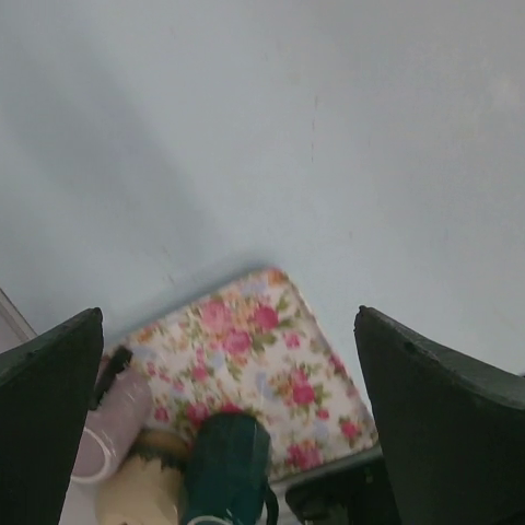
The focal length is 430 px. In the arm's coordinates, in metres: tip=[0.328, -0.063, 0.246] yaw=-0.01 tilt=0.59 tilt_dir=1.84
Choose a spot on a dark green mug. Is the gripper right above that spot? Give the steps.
Dark green mug: at (226, 489)
Spot straight below the gripper: (281, 203)
Error right in the picture ≈ -0.033 m
Error up in the picture ≈ -0.233 m
Picture right, in the arm's axes = (cos(yaw), sin(yaw)) = (cos(-0.01), sin(-0.01)) = (1.000, -0.010)
Picture up, in the arm's axes = (-sin(yaw), cos(yaw)) = (0.010, 1.000)
Move = error right · picture right + error up · picture up = -0.033 · (1.000, -0.010) + (-0.233) · (0.010, 1.000) = (-0.035, -0.233) m
Goal = tip + move = (0.328, -0.063) + (-0.035, -0.233) = (0.293, -0.296) m
Length of the move = √((-0.035)² + (-0.233)²) = 0.236 m
Lined up (within 0.02 m)? 0.236 ≥ 0.02, so no
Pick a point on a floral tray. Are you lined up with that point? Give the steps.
Floral tray: at (246, 349)
Spot straight below the gripper: (281, 203)
Error right in the picture ≈ -0.031 m
Error up in the picture ≈ -0.146 m
Picture right, in the arm's axes = (cos(yaw), sin(yaw)) = (cos(-0.01), sin(-0.01)) = (1.000, -0.010)
Picture up, in the arm's axes = (-sin(yaw), cos(yaw)) = (0.010, 1.000)
Move = error right · picture right + error up · picture up = -0.031 · (1.000, -0.010) + (-0.146) · (0.010, 1.000) = (-0.032, -0.146) m
Goal = tip + move = (0.328, -0.063) + (-0.032, -0.146) = (0.296, -0.209) m
Length of the move = √((-0.032)² + (-0.146)²) = 0.149 m
Lined up (within 0.02 m)? 0.149 ≥ 0.02, so no
